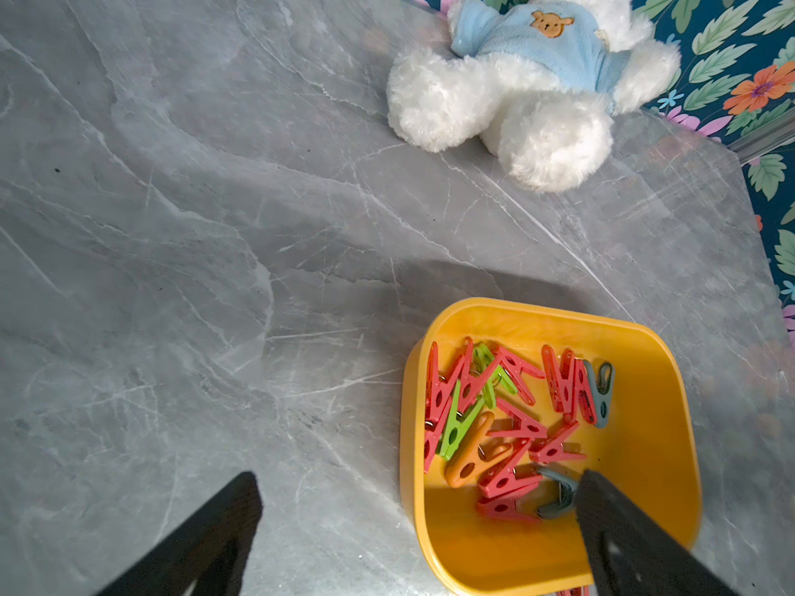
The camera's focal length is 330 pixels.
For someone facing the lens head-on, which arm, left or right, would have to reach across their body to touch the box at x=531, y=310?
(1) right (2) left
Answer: (1) right
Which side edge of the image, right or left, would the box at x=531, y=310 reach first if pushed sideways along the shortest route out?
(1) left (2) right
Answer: (2) right
